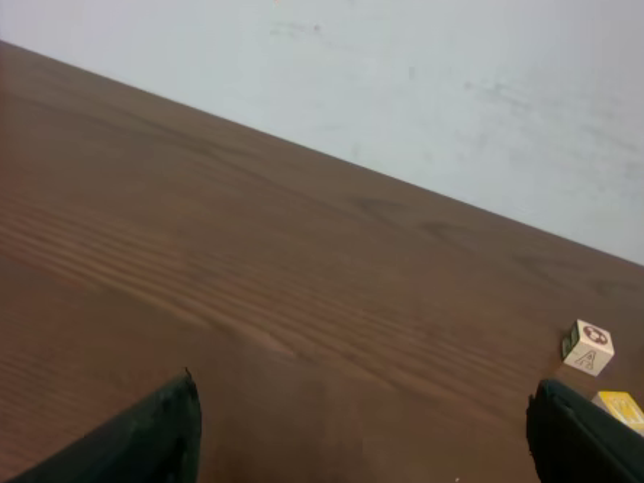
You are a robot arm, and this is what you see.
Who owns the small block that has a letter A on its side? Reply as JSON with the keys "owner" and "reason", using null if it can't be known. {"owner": null, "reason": "The photo can't show who owns the block."}
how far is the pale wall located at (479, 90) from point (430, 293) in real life About 26.0 cm.
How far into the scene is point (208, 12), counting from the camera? Estimated at 55.5 cm.
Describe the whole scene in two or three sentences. A dark brown wood-grain surface fills most of the view, with a pale, slightly marked area behind it. Two dark gripper fingers reach in from the bottom edge. On the right are a small light-coloured block with markings on its faces and, partly hidden by a finger, a second block with a yellow face.
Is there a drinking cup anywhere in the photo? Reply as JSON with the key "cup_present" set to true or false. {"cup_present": false}
